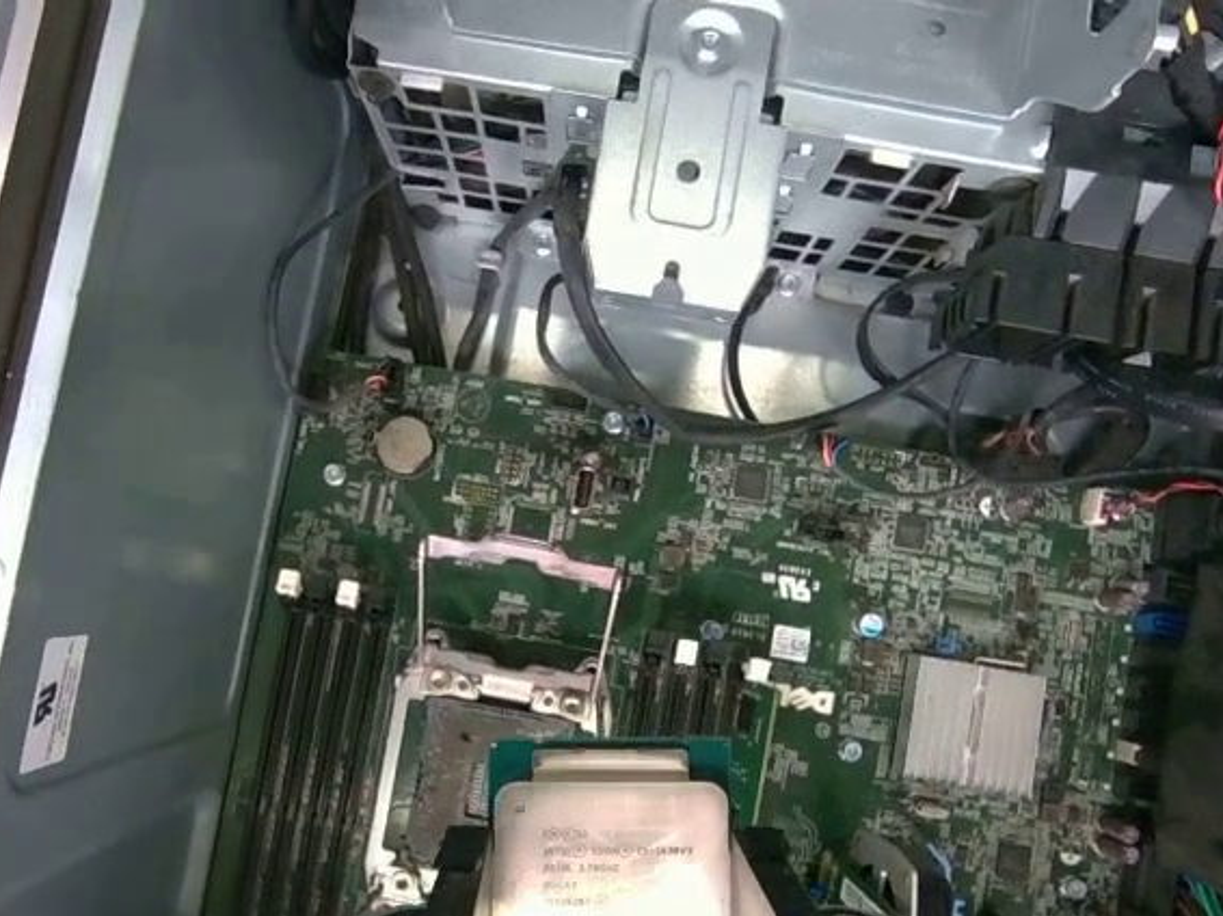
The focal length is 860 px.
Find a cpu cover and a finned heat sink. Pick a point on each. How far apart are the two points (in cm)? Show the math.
Cpu cover: pixel (526, 556), depth ≈ 30.2 cm
Finned heat sink: pixel (973, 720), depth ≈ 28.6 cm
Difference in the image plane ≈ 16.0 cm
Depth difference = 30.2 − 28.6 = 1.6 cm
Distance = √(difference in the image plane² + depth difference²) = √(16.0² + 1.6²) = 16.1 cm
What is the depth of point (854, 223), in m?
0.28
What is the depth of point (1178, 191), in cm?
22.7
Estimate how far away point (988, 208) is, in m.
0.25
